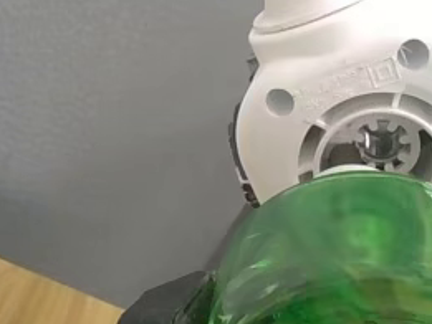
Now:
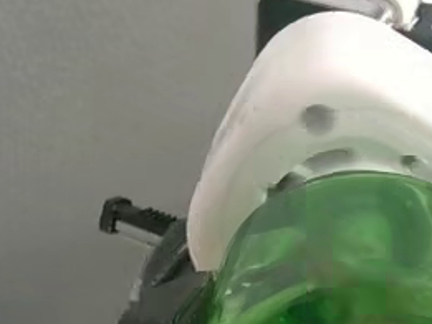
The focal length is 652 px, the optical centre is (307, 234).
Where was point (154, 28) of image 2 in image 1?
out of view
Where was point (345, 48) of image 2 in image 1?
moved
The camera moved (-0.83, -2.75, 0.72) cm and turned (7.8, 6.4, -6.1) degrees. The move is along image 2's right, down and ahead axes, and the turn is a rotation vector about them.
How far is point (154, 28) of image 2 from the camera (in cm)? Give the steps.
Same point in image 1: out of view, so can't triangulate
Depth by eye ≈ 64.0 cm
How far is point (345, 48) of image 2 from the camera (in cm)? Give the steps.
Same point in image 1: it moved, so can't triangulate
Depth by eye ≈ 10.9 cm
